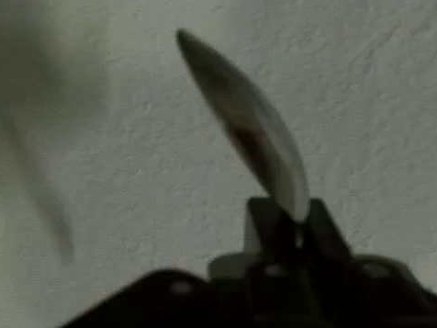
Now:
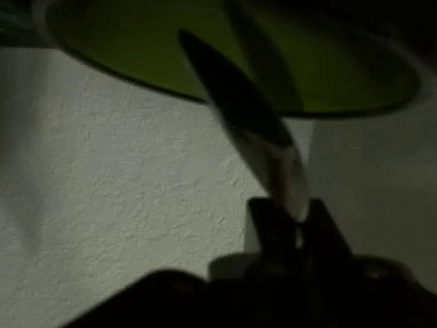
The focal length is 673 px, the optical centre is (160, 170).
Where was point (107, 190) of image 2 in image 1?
out of view
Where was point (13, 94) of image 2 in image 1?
out of view
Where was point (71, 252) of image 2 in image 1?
out of view
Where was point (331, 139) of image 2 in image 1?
out of view
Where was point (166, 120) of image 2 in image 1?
out of view
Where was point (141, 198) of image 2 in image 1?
out of view
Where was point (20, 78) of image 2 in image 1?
out of view
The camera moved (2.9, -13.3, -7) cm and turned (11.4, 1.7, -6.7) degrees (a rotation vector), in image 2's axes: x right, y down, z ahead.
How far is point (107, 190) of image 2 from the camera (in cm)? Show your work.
In image 1: out of view, so can't triangulate
Depth by eye ≈ 58.3 cm
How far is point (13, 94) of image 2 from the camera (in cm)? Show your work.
In image 1: out of view, so can't triangulate
Depth by eye ≈ 65.9 cm
